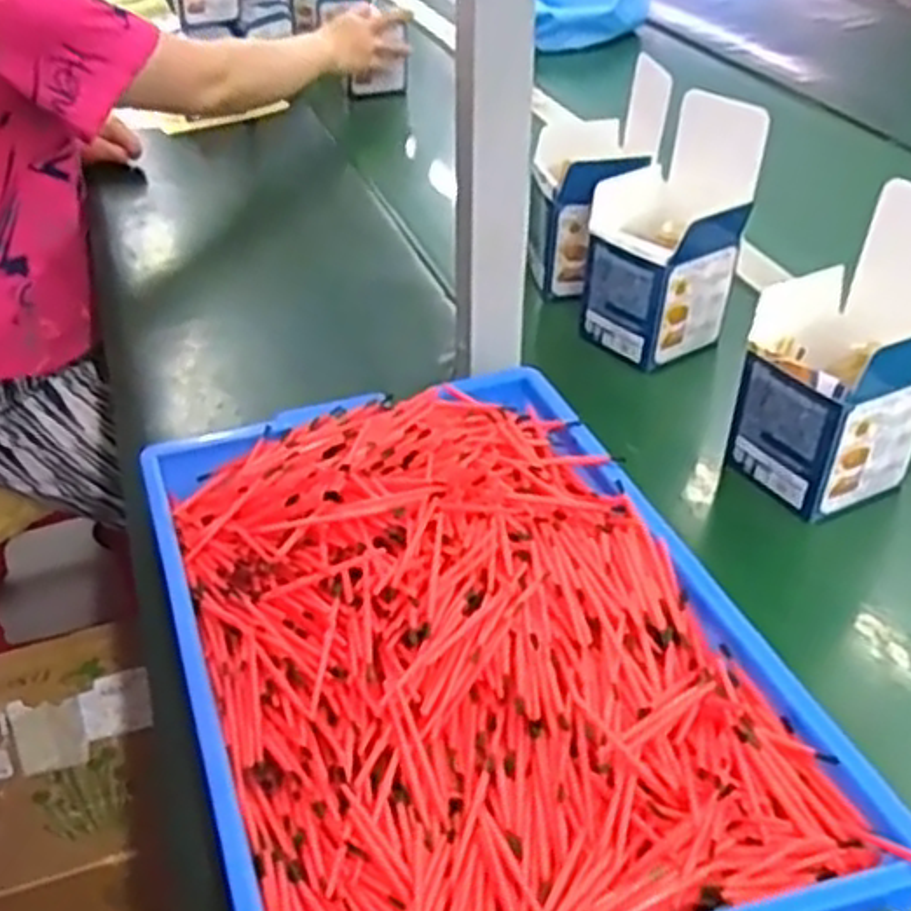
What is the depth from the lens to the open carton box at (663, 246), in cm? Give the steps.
Opposite edges: (705, 91), (634, 366)
True size parallel to the image plane ≈ 22.5 cm
Size in the image = √((705 − 634)² + (366 − 91)²) = 284 px
Focal length ≈ 1020 px
Depth = focal length × true size / size in the image = 1020 × 22.5 / 284 = 80.8 cm
